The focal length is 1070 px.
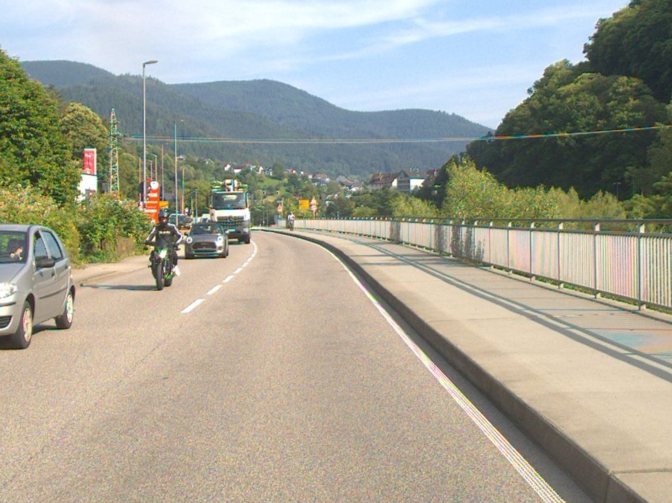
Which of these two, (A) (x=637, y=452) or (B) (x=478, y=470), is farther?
(B) (x=478, y=470)

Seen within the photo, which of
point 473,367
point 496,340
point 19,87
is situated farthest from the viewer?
point 19,87

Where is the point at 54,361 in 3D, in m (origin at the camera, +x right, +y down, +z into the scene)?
(-3.08, 1.15, 11.72)

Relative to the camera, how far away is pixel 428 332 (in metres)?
14.0

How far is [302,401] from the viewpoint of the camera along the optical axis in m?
9.11

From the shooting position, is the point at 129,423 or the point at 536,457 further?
the point at 129,423

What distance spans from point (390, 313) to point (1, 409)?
9.25 meters

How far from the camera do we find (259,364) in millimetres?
11494

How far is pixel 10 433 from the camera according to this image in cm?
774

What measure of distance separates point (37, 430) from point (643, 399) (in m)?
4.44

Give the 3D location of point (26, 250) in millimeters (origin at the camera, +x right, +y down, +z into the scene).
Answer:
(-4278, -11, 14785)

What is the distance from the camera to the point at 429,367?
36.4ft

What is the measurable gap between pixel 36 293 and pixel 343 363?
4.32 meters

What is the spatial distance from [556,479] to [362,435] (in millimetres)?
1732

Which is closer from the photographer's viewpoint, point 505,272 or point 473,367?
point 473,367

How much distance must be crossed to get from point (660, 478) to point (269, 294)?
53.3 ft

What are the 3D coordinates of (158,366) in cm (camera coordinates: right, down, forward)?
(-186, 115, 1127)

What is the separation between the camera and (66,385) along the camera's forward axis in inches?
392

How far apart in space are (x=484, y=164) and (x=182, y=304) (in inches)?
498

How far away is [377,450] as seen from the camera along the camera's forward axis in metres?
7.26

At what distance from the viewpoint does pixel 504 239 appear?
2489 centimetres

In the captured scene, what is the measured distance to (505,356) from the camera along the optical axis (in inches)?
413

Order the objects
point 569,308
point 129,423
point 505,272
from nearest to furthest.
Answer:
point 129,423
point 569,308
point 505,272
